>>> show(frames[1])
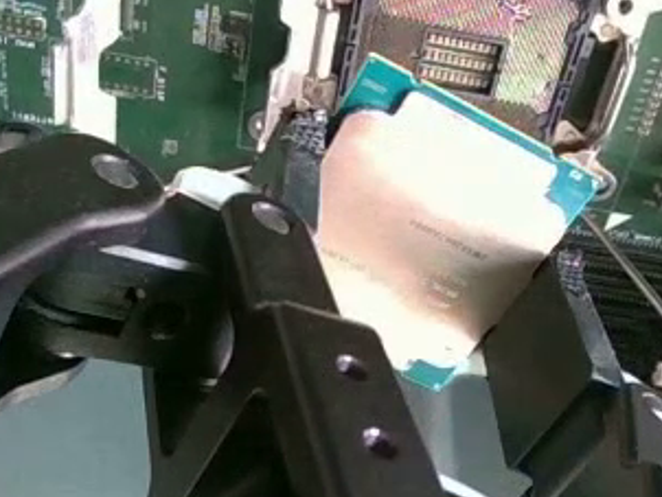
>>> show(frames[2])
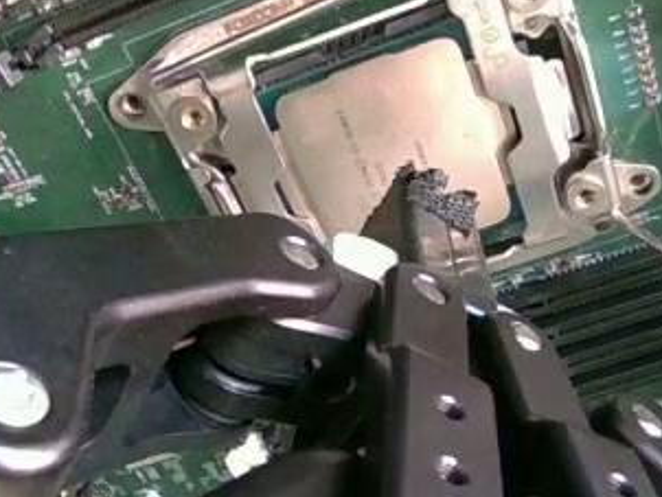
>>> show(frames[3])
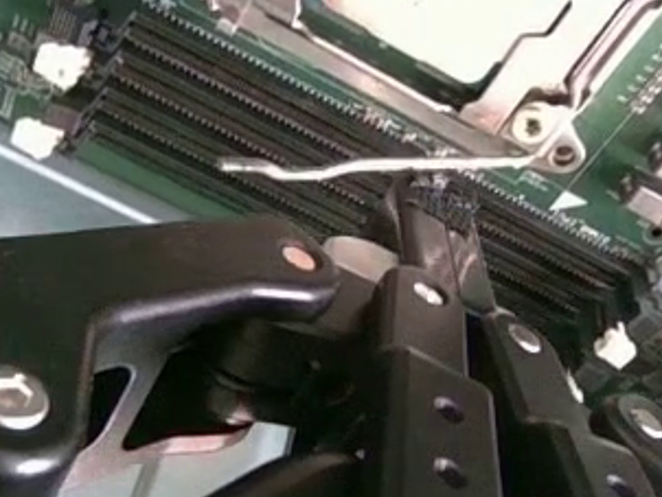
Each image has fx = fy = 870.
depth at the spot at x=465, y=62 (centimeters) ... 17.9
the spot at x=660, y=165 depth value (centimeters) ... 18.9
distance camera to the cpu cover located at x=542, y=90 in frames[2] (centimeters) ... 16.9
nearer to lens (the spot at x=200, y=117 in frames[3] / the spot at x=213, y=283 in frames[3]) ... spot at x=213, y=283 in frames[3]
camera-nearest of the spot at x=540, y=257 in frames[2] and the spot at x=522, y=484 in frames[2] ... spot at x=522, y=484 in frames[2]
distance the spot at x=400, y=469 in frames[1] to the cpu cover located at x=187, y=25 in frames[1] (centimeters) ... 17.3
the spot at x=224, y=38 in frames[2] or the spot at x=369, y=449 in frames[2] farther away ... spot at x=224, y=38 in frames[2]
